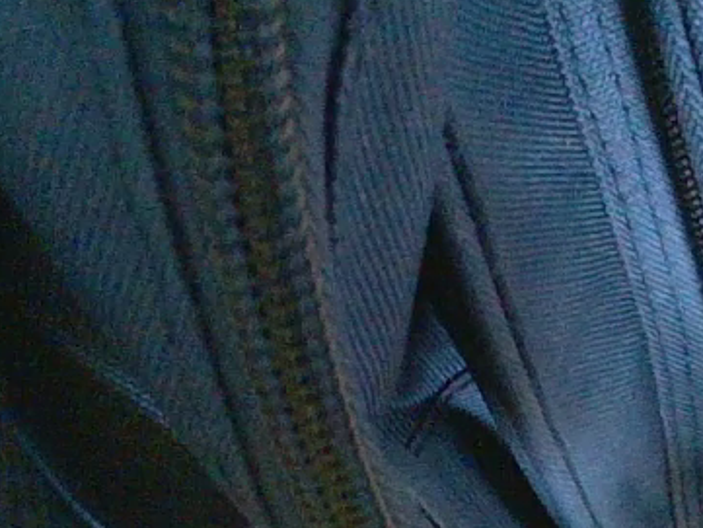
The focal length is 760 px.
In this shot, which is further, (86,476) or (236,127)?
(86,476)

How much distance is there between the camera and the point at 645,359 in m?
0.104

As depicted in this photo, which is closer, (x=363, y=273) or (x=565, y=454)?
(x=363, y=273)

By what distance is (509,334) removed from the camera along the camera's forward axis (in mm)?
92

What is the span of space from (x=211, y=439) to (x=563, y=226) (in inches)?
1.93

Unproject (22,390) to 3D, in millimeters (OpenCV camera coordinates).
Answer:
(-35, 14, 83)

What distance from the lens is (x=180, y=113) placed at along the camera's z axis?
0.064m

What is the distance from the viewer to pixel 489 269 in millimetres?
89

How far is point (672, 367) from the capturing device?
0.105 meters

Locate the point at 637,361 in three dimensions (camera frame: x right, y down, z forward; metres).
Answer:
(0.041, 0.014, 0.104)

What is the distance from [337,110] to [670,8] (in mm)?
40

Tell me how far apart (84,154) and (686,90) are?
6.5 cm

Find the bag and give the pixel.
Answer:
[665,139]

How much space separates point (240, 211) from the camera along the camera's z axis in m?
0.067

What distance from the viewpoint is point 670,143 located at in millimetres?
91

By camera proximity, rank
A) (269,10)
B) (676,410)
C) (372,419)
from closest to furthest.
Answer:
(269,10)
(372,419)
(676,410)

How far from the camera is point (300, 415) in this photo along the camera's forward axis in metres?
0.073
